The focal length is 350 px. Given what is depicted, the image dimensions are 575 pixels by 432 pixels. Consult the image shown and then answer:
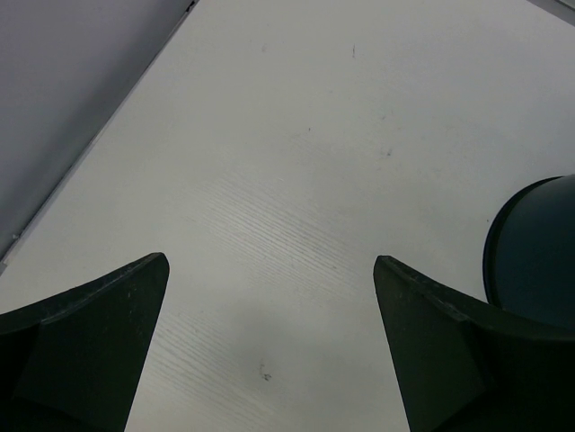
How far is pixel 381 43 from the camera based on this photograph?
0.426m

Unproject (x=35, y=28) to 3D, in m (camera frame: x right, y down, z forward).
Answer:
(-0.215, -0.167, 0.300)

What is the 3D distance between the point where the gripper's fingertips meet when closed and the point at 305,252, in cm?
22.8

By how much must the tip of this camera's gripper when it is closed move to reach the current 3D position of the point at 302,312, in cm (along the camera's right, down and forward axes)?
(2.5, 7.7, 21.4)

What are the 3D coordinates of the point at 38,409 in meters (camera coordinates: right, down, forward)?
(-0.052, 0.040, 0.074)

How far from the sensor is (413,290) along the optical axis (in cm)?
10.5

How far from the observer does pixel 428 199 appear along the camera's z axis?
39.4 cm

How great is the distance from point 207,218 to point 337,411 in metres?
0.237

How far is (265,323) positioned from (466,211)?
256 millimetres

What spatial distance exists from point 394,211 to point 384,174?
1.74 inches

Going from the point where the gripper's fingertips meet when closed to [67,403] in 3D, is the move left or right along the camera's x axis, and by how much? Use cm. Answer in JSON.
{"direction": "left", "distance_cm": 4.6}

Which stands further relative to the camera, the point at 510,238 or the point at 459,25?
the point at 459,25

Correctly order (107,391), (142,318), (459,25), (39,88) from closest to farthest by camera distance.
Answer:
(107,391) → (142,318) → (39,88) → (459,25)

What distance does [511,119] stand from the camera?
0.419 meters

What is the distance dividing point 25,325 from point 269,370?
0.309 meters

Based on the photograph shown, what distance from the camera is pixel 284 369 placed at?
353 millimetres

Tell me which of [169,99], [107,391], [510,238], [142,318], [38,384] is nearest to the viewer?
[38,384]

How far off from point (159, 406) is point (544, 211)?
0.414 metres

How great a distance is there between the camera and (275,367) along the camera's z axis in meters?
0.353

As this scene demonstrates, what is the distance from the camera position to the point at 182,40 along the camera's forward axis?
0.410 metres

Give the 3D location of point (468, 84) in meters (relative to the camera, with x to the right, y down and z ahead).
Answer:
(0.226, -0.168, 0.424)

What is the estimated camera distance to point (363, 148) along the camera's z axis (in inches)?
15.74

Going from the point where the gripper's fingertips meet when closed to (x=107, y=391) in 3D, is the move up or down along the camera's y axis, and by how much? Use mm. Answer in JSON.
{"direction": "down", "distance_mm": 32}

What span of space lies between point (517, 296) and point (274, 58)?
1.196 ft

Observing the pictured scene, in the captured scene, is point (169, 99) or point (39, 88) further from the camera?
point (169, 99)

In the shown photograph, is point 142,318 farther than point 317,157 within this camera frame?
No

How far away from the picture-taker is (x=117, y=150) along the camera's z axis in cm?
38.1
